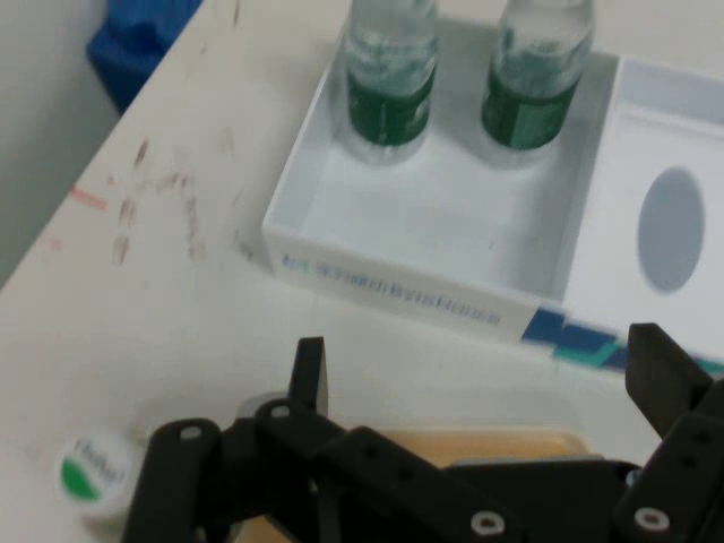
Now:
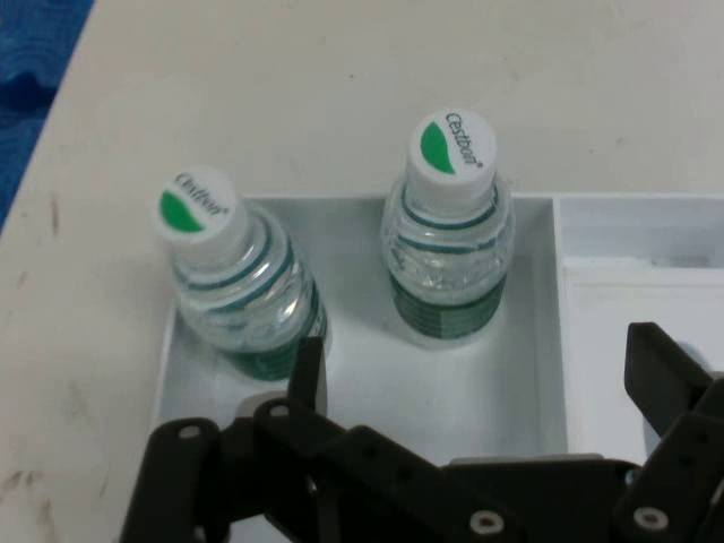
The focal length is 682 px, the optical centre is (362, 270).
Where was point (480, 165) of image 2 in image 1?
out of view
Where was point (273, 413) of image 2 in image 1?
on the gripper
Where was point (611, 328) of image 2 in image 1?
[637, 149]
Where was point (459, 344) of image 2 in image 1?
[518, 168]
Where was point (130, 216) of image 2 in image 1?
[292, 26]
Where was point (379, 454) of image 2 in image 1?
on the gripper
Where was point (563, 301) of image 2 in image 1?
[609, 120]
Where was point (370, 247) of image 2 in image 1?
[470, 83]
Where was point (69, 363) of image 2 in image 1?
[227, 112]
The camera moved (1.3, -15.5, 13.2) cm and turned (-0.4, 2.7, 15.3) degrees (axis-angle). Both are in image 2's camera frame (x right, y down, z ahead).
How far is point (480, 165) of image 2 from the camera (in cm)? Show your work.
Same point in image 1: out of view, so can't triangulate
Depth ≈ 23.9 cm
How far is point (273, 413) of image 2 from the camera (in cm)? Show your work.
Same point in image 1: it moves with the camera, so can't triangulate
Depth ≈ 13.5 cm
